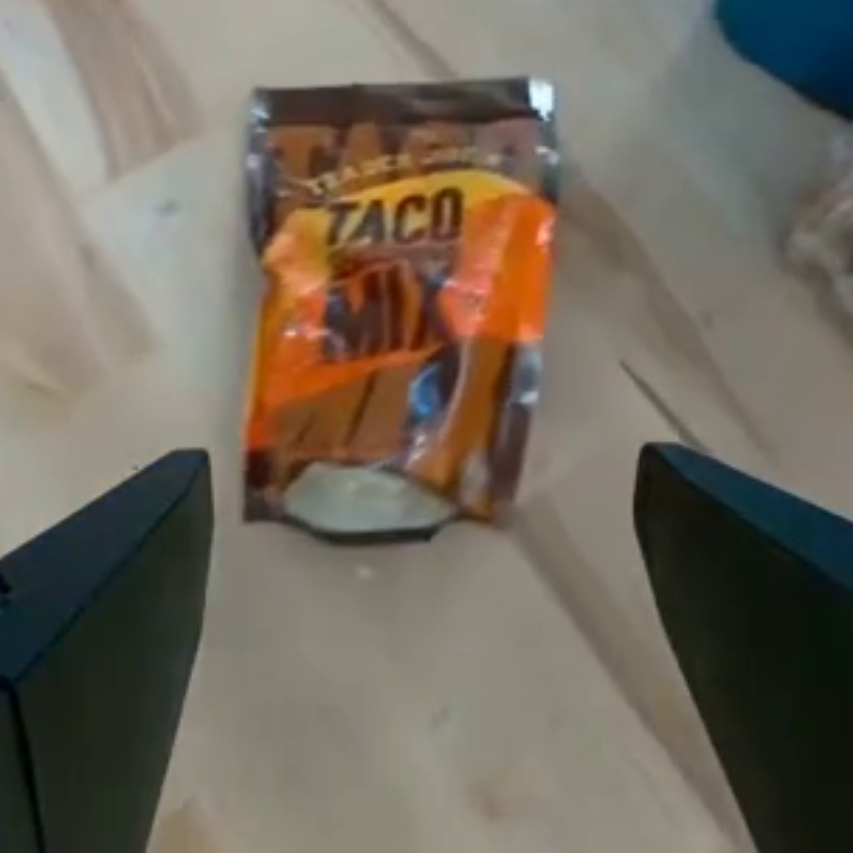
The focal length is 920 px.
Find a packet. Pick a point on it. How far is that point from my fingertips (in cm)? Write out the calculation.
Where the fingertips would meet: pixel (451, 497), depth ≈ 10.9 cm
Packet: pixel (398, 302), depth ≈ 19.9 cm
Ahead = object depth - fingertip depth = 19.9 - 10.9 = 9.0 cm
Right of the fingertips ≈ -0.3 cm
Down from the fingertips ≈ -2.7 cm
Distance = √(ahead² + right² + down²) = √(9.0² + (-0.3)² + (-2.7)²) = 9.4 cm
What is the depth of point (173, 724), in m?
0.091
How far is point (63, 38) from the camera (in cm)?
26.4
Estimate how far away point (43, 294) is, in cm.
23.6
